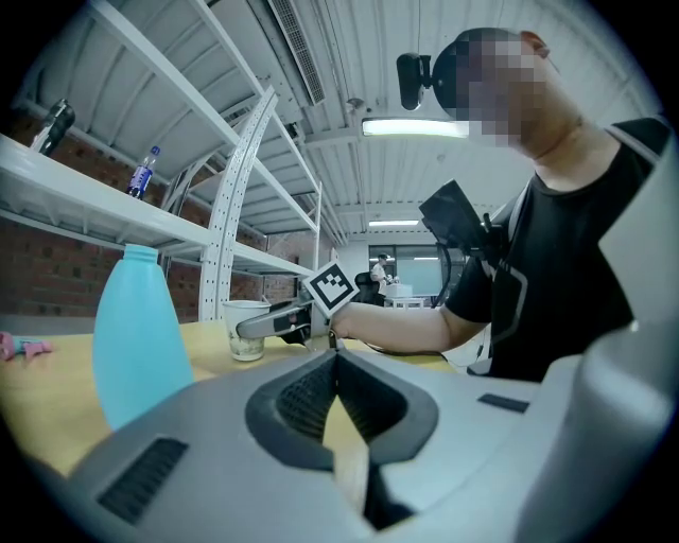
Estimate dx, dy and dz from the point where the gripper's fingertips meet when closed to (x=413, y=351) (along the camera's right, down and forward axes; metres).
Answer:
(0.127, 0.092, 0.148)

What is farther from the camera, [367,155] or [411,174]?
[411,174]

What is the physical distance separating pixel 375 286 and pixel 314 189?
1292mm

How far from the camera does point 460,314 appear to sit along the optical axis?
247 millimetres

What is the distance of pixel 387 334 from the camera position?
25.9cm

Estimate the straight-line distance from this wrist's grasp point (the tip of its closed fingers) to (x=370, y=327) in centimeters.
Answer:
16.5

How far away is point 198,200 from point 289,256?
1427 millimetres

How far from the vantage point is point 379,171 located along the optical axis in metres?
2.37

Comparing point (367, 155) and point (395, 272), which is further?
point (395, 272)

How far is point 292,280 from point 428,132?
2.50m

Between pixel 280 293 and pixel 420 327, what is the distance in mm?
1938

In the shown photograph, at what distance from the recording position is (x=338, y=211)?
138.57 inches

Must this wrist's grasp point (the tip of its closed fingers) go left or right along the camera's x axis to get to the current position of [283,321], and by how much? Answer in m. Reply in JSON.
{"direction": "left", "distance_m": 0.089}

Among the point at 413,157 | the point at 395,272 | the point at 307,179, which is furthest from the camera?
the point at 395,272

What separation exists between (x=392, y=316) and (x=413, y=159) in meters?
2.72

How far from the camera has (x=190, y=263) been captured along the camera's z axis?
0.81 meters

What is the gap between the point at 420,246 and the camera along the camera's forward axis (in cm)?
447.5

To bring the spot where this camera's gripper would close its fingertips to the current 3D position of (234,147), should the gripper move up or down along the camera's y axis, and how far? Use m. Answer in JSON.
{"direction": "up", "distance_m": 0.538}

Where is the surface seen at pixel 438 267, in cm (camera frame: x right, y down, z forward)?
(303.1, -10.8, 439.5)

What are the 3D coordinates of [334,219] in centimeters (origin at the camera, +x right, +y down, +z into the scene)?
(-8.2, -113.2, 335.8)

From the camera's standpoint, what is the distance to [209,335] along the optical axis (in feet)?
0.98

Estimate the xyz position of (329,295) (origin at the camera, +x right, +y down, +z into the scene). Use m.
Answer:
(-0.013, 0.036, 0.235)

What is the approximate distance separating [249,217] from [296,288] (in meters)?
1.34

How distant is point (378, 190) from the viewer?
2.88 meters

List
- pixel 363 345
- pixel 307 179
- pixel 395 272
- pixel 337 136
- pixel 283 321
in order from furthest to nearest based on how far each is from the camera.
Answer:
pixel 395 272, pixel 337 136, pixel 307 179, pixel 363 345, pixel 283 321

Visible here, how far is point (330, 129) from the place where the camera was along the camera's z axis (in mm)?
1635

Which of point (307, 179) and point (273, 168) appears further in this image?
point (307, 179)
